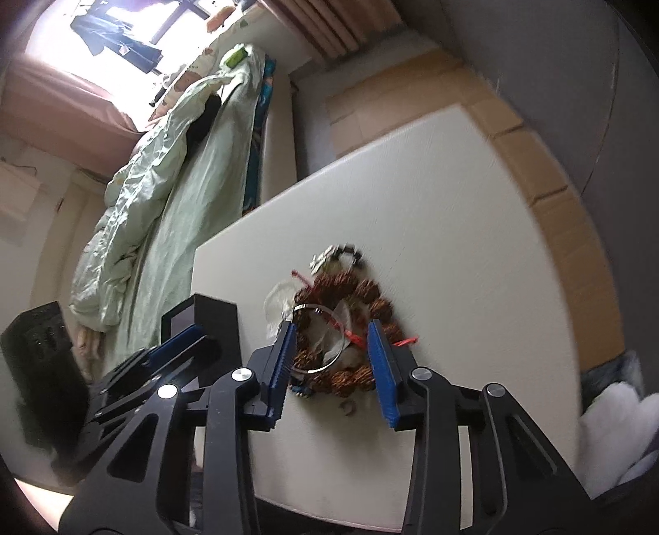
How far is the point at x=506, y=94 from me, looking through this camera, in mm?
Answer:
About 539 mm
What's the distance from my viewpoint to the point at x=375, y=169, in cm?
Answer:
About 23.2 cm
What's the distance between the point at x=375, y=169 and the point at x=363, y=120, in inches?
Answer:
About 33.5 in
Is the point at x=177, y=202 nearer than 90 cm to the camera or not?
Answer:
Yes
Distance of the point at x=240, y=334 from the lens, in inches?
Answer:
About 10.8 in
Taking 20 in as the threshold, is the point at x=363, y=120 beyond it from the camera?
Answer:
Yes
